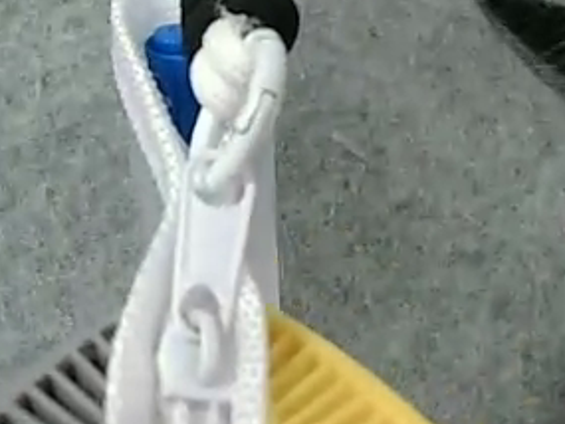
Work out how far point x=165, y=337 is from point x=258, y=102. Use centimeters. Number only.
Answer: 4.2
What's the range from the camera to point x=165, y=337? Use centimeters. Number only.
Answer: 10.7
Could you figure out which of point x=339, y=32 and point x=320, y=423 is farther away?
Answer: point x=339, y=32
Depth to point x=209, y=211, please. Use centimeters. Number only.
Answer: 11.8
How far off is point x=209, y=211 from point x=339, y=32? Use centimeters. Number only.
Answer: 29.7
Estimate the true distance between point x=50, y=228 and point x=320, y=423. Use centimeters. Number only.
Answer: 25.5
